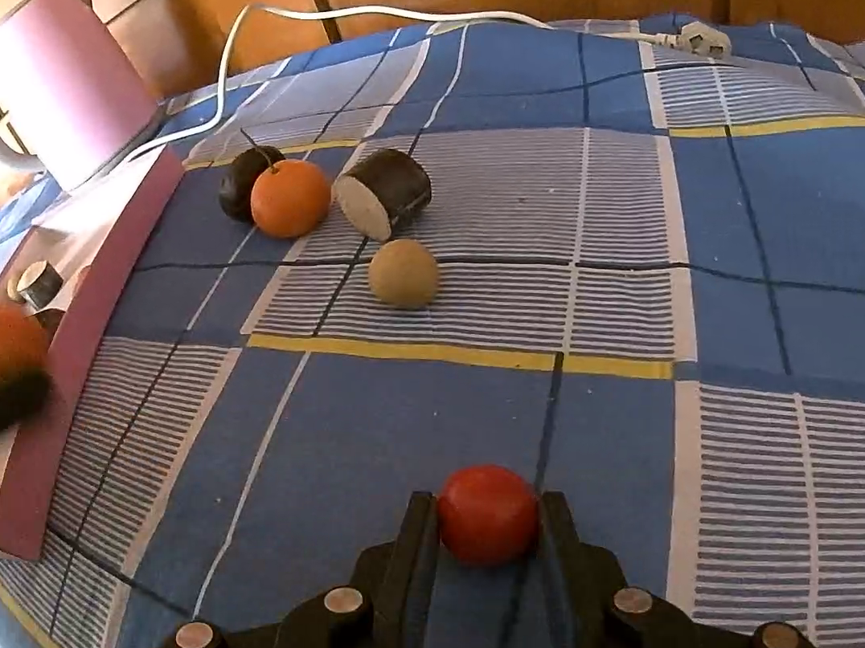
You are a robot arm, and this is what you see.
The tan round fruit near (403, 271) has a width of 2.7 centimetres.
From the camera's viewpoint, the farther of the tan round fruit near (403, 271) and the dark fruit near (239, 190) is the dark fruit.
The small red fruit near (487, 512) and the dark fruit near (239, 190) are 20.8 centimetres apart.
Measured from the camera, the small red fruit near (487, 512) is 11.0 centimetres away.
